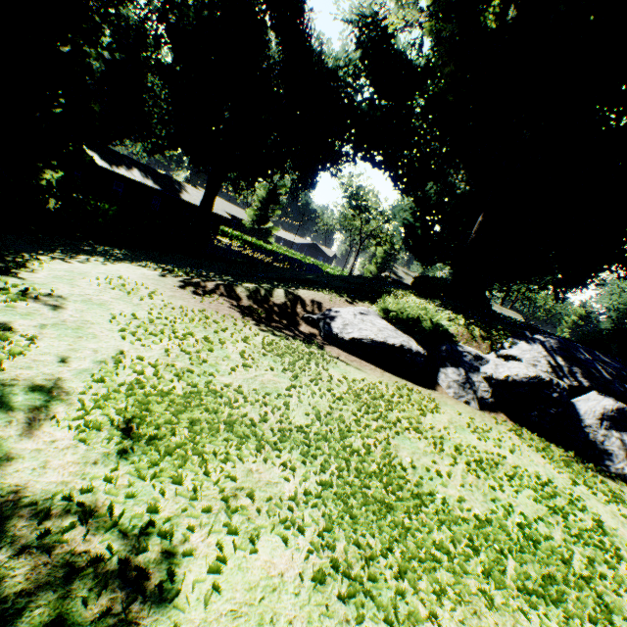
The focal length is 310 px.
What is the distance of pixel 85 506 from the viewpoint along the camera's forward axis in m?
2.41

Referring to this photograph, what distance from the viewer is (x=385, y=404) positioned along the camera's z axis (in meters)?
6.94

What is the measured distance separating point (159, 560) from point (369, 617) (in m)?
1.69

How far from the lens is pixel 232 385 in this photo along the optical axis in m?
5.27

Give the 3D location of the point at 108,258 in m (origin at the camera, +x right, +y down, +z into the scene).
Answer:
(-7.63, -2.06, 11.65)

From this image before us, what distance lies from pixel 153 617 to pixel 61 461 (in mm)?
1567

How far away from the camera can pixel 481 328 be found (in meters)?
13.0

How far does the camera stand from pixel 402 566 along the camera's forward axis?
3.01 meters

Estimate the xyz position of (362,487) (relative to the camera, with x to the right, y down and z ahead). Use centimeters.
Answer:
(64, 225, 405)

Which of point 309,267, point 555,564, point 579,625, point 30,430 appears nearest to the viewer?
point 30,430

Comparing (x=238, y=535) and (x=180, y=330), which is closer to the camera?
(x=238, y=535)

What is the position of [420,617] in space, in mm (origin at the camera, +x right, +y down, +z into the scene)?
(888, 2517, 2594)

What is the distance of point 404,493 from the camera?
4156mm

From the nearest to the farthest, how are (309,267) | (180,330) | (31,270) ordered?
1. (180,330)
2. (31,270)
3. (309,267)

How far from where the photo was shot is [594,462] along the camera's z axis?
884cm

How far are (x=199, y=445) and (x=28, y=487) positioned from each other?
1.46 m

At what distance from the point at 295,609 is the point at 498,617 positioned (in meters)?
2.08

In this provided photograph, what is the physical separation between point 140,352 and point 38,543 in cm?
329

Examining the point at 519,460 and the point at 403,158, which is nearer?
the point at 519,460

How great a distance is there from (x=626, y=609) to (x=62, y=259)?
13.3m

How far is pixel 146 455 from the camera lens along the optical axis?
10.5ft

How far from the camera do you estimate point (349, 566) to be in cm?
287

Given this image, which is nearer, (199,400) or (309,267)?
(199,400)
